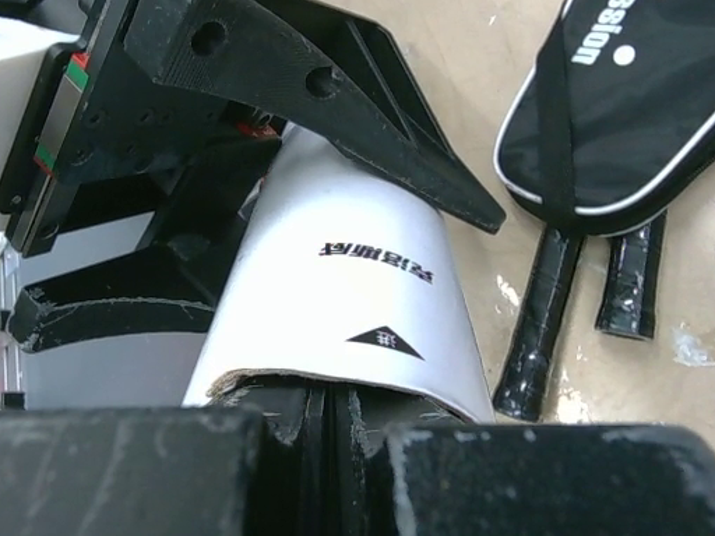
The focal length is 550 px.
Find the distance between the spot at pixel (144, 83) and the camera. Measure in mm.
123 mm
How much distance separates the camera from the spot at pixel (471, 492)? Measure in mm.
31 mm
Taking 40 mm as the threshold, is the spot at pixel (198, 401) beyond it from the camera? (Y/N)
Y
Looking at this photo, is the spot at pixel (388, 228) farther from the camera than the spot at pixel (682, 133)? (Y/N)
N
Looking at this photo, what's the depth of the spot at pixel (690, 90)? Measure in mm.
281 mm
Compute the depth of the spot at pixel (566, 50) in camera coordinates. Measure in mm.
325 mm
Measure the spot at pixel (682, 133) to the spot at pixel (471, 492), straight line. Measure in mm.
303 mm
